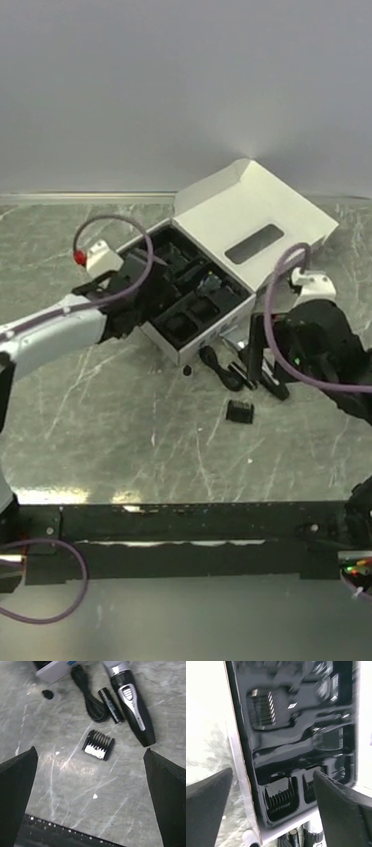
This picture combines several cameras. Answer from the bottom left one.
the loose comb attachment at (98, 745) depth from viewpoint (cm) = 33.6
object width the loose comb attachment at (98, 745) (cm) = 4.8
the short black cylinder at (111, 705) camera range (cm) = 32.3
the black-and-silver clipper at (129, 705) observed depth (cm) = 29.4
